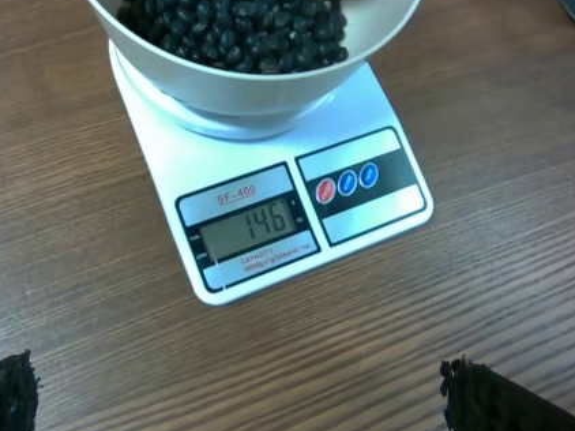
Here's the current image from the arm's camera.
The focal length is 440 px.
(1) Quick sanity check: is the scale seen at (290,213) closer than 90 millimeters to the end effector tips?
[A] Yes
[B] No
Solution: B
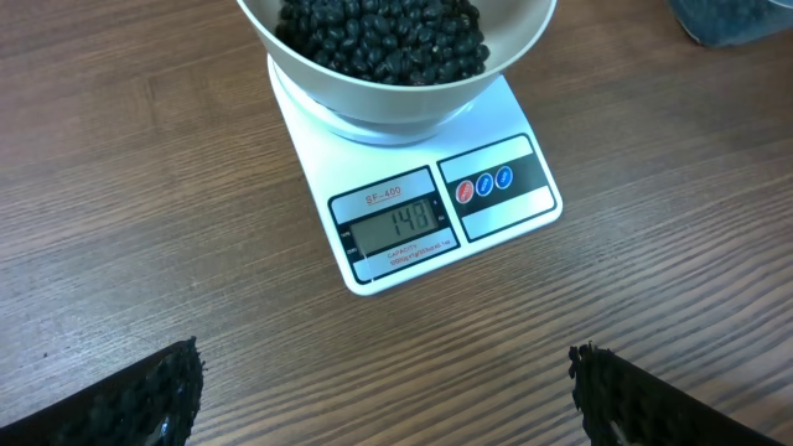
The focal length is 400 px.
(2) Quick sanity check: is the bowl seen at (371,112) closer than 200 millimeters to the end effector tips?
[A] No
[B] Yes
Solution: B
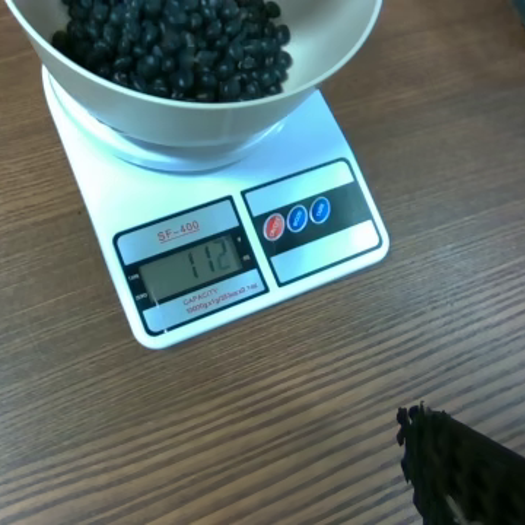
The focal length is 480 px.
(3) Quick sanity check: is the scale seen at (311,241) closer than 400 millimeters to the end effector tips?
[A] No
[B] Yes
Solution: B
